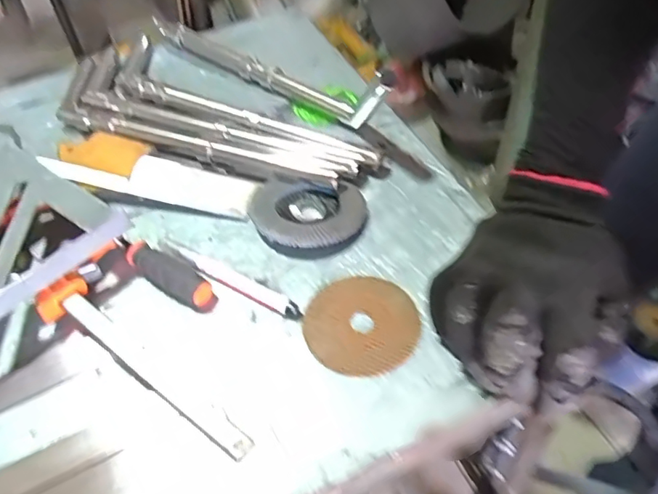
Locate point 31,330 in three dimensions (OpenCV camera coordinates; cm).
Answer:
(-22.0, 6.1, 40.4)

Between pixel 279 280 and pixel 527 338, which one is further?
pixel 279 280

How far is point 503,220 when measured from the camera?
397 mm

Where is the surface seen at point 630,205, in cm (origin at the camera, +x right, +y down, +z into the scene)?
(33.7, -4.6, 61.0)

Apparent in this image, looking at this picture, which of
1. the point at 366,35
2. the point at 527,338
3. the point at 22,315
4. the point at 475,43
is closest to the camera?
the point at 527,338

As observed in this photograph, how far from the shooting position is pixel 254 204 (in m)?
0.463

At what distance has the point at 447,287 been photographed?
359 millimetres

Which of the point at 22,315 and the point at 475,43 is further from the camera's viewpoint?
the point at 475,43

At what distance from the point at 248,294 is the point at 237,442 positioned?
115 mm

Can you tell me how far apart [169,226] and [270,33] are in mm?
324

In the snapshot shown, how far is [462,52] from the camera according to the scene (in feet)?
5.772

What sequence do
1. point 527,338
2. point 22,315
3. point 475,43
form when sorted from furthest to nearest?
point 475,43 → point 22,315 → point 527,338

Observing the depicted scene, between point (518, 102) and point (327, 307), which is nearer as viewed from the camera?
point (327, 307)

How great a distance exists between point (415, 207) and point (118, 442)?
0.285 metres

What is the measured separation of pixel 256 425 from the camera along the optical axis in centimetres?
34.8

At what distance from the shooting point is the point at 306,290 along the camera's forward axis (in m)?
0.410

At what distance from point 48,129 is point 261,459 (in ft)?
1.436

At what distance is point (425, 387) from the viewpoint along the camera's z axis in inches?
13.94

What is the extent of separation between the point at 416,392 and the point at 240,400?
0.116 m

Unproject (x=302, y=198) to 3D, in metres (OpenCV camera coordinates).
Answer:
(-0.023, -0.042, 0.478)

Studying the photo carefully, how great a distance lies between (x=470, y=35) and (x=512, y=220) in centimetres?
153.7

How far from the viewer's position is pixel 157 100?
1.868ft

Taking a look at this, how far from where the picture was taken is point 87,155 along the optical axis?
507 mm
